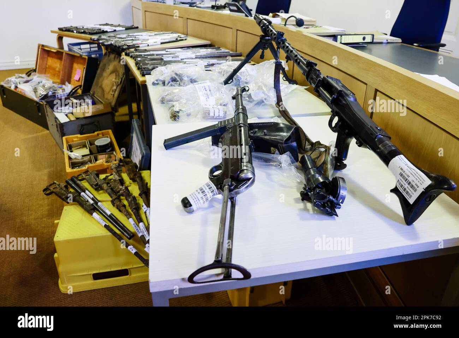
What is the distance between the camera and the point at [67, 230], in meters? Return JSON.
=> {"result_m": 1.57}
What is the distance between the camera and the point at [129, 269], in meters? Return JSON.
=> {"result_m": 1.67}
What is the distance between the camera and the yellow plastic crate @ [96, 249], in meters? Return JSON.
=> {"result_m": 1.60}
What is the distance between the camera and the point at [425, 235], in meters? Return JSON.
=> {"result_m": 1.04}
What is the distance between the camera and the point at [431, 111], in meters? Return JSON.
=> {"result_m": 1.20}
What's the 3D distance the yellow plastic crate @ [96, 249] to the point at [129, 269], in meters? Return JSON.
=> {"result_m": 0.14}
